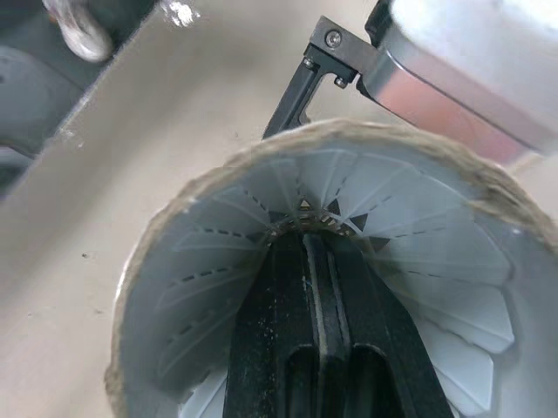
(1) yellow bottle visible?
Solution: No.
(2) What's the camera's distance to the white shuttlecock at (217, 261), in centimetres?
Solution: 7.3 cm.
